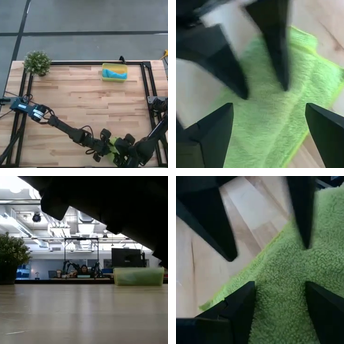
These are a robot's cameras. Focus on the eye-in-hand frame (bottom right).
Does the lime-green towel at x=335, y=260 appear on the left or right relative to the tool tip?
Right
